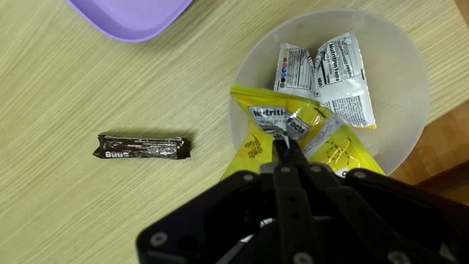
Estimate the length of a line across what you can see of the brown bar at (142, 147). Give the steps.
Real span: about 12.8 cm
Endpoints: (98, 146), (190, 150)
Span in the image = sqrt((190 - 98)^2 + (150 - 146)^2) = 92 px
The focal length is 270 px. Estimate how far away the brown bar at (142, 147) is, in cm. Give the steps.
Depth = focal length * real span / span in the image = 270 * 12.8 / 92 = 37.6 cm
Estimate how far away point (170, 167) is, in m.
0.403
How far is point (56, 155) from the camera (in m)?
0.408
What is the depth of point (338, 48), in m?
0.294
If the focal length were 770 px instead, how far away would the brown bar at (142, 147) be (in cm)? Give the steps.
Depth = focal length * real span / span in the image = 770 * 12.8 / 92 = 107.1 cm
